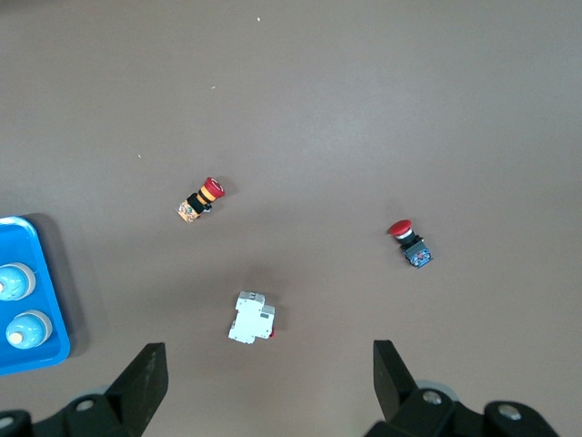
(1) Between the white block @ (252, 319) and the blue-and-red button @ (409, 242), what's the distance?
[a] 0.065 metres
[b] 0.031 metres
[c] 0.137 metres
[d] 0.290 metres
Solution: d
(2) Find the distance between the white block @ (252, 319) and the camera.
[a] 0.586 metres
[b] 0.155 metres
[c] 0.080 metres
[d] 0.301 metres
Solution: a
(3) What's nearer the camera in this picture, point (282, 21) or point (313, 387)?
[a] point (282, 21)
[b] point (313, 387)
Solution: a
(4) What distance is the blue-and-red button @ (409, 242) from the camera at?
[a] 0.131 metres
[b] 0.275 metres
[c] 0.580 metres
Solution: c
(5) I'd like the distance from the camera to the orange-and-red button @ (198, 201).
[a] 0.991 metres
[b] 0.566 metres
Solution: b
